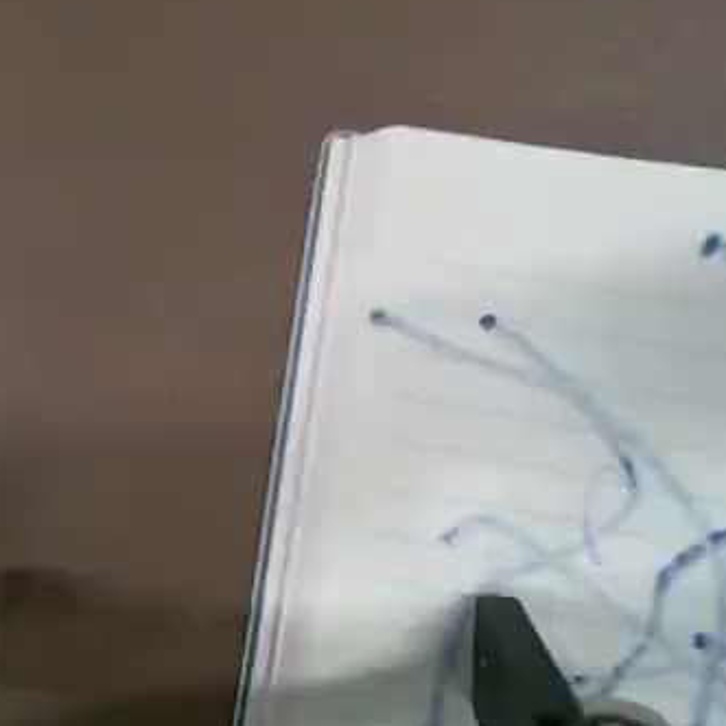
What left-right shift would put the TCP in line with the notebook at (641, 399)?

About 7.1 cm to the right.

